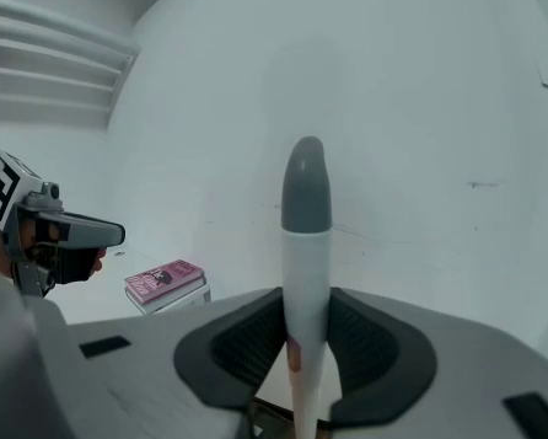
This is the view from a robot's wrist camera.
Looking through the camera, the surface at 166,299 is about 57.9 cm away.
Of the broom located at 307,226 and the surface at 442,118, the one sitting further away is the surface at 442,118.
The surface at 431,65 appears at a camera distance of 24.0 cm.
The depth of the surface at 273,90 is 44.2 cm.
